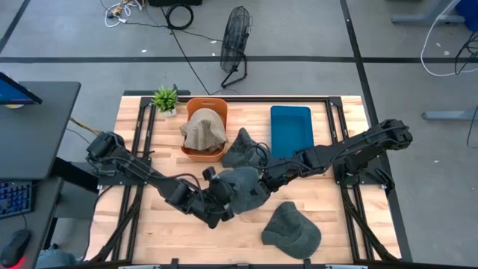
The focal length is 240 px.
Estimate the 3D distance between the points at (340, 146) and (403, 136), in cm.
17.5
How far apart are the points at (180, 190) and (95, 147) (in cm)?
26.0
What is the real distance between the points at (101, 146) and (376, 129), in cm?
75.9
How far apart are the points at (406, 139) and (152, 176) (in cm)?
71.1
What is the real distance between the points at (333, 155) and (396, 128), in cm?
19.7
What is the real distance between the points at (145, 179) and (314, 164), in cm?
47.4
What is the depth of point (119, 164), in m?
0.63
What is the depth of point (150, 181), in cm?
64.7
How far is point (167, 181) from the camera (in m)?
0.66
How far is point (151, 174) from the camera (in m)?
0.65
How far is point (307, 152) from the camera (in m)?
0.70
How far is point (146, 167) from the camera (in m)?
0.65
